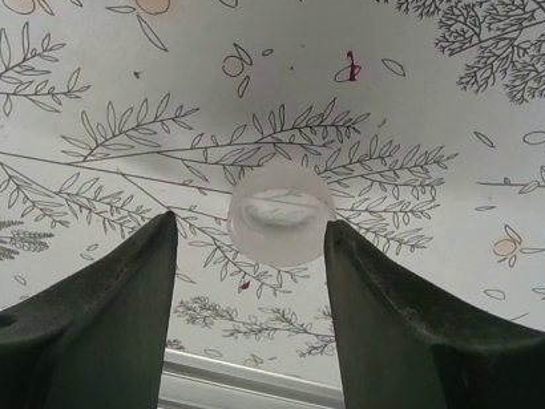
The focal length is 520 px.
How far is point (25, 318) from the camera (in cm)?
7.6
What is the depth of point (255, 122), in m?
0.149
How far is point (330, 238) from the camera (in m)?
0.138
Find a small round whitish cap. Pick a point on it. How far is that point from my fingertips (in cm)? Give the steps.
Where the fingertips would meet: at (250, 229), depth: about 14.9 cm
Small round whitish cap: at (282, 203), depth: about 16.0 cm
Forward = object depth - fingertip depth = 16.0 - 14.9 = 1.1 cm
Right of the fingertips: about 1.0 cm
Down from the fingertips: about -0.7 cm
Straight-line distance = sqrt(forward^2 + right^2 + down^2) = sqrt(1.1^2 + 1.0^2 + (-0.7)^2) = 1.6 cm
